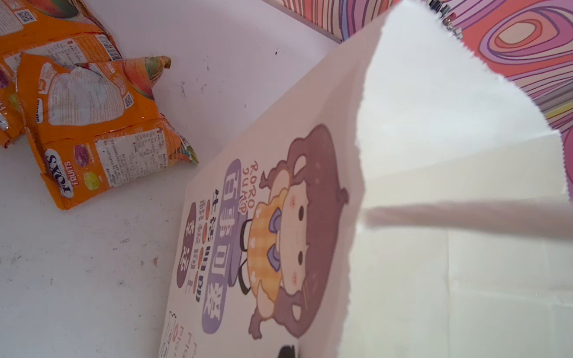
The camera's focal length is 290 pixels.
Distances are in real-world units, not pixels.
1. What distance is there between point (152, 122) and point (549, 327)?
A string stretched from point (152, 122) to point (549, 327) would measure 34.8 cm.
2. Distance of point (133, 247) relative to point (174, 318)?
In the real scene, point (174, 318) and point (133, 247) are separated by 9.9 cm, point to point.
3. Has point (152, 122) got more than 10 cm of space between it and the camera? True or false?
True
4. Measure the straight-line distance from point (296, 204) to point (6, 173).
The straight-line distance between point (296, 204) and point (6, 173) is 30.4 cm.
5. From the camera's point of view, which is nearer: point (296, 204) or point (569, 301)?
Checking point (296, 204) against point (569, 301), the one with less depth is point (296, 204).
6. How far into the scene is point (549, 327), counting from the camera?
From the look of it, point (549, 327) is 17.9 cm from the camera.
